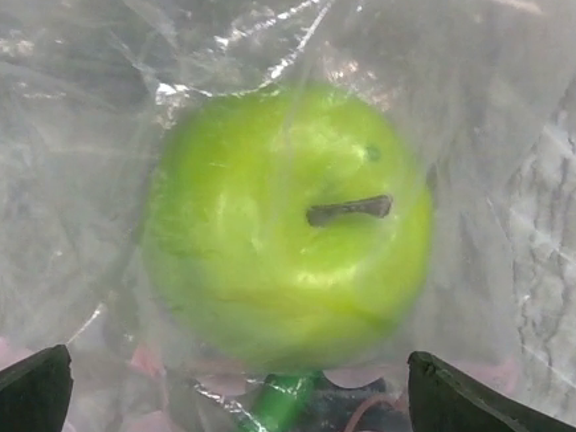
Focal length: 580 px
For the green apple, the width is 7.7 centimeters.
